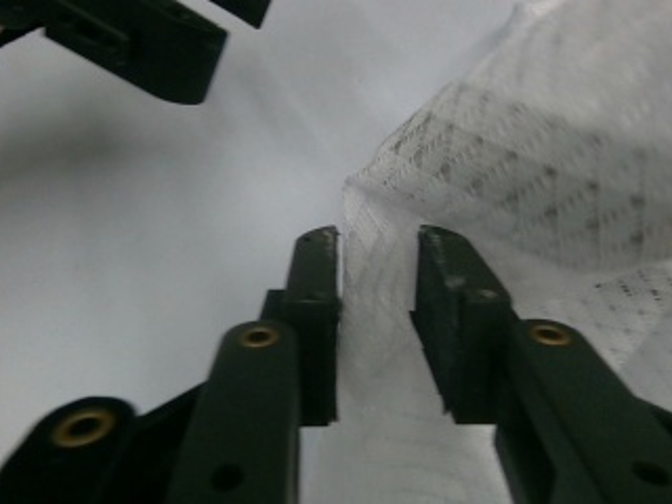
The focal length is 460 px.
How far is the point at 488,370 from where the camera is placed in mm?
76

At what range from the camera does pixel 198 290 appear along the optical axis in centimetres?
17.6

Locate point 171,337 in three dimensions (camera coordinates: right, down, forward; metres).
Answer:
(-0.061, 0.031, 0.170)

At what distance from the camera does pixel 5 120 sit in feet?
0.87

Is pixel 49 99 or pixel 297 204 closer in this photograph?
pixel 297 204

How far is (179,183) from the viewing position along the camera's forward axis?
20.5cm

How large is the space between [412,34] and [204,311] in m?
0.15

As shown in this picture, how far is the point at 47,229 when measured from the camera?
21.7 centimetres

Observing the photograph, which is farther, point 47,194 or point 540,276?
point 47,194

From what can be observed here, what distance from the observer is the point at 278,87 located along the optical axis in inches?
8.54

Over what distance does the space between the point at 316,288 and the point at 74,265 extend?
6.48 inches

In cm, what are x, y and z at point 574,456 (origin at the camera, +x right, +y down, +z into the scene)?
(2.7, 2.3, 5.1)

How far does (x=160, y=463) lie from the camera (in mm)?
61

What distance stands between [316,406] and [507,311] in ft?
0.12

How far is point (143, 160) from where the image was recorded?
0.719 feet

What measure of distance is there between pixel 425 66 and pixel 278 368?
174 mm

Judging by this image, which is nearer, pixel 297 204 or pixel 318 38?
pixel 297 204
